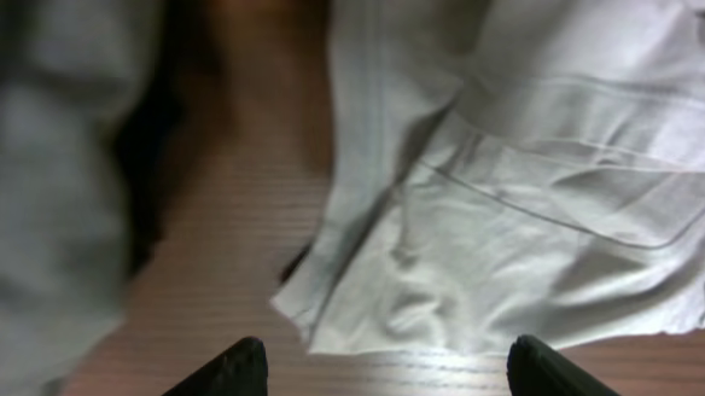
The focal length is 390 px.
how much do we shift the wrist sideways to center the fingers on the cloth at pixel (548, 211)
6.8 cm to the right

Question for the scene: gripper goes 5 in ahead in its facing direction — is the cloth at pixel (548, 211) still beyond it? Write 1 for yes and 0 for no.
0

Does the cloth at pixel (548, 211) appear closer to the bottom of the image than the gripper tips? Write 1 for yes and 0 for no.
0

